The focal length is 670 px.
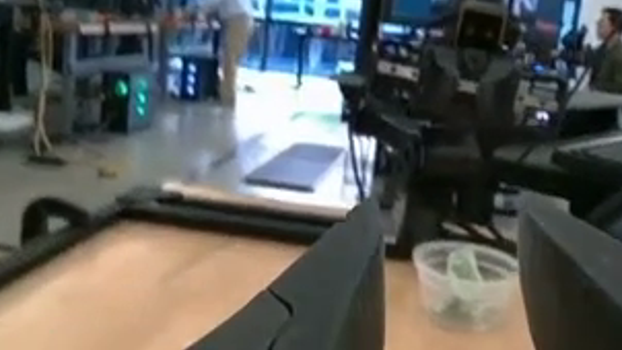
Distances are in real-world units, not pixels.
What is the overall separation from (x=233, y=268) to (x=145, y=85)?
4.673m

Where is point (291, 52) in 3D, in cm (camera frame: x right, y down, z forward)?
(-15.2, -102.6, 554.1)

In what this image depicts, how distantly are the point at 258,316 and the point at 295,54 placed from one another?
5563 mm

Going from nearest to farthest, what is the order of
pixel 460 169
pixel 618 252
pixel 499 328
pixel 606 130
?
1. pixel 618 252
2. pixel 499 328
3. pixel 460 169
4. pixel 606 130

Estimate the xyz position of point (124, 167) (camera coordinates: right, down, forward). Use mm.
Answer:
(-1108, -55, 4182)

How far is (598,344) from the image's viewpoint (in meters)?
0.075

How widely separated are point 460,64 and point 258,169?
3.714 meters

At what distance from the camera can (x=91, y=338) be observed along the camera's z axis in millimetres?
564

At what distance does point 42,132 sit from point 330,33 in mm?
2285

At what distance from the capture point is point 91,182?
3.819 m

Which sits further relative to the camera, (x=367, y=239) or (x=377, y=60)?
(x=377, y=60)

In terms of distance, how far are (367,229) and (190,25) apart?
5.536m

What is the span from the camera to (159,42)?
17.856ft

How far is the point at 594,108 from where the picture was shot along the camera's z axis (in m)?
1.371

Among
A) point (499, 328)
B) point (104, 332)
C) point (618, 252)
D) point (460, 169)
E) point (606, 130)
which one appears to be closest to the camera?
point (618, 252)

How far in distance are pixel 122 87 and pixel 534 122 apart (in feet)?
15.509

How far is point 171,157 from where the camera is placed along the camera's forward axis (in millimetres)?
4467

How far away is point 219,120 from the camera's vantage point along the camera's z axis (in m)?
5.485

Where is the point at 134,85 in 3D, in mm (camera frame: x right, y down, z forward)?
(-1299, -680, 5108)

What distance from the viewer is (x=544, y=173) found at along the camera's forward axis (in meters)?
1.079

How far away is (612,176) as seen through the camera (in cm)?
99.5

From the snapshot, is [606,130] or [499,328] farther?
[606,130]
